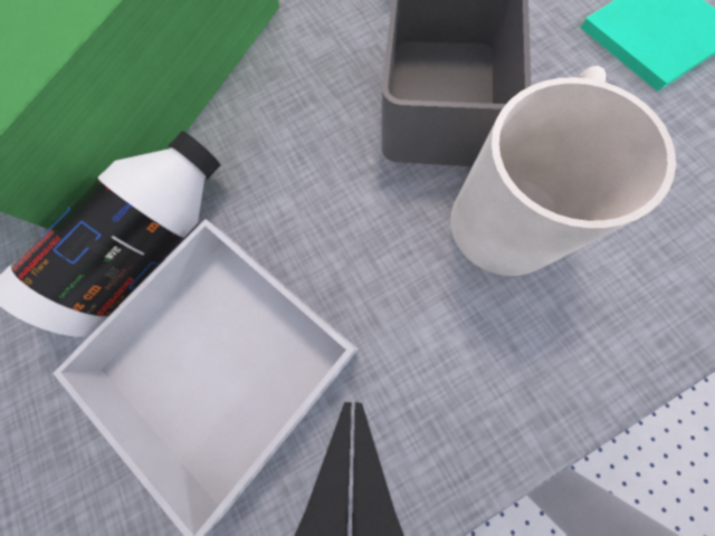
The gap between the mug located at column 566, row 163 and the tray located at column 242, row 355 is 9.4 cm.
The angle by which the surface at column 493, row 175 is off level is 89 degrees.
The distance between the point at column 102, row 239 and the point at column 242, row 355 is 10.2 cm.
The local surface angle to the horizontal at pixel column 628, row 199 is 89 degrees.
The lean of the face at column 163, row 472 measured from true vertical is 0 degrees.
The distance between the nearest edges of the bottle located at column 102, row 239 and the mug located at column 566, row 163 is 16.1 cm.
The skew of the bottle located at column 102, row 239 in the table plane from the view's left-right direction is 53 degrees.
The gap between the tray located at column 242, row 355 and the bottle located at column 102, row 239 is 0.6 cm.
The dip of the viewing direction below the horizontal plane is 75 degrees.
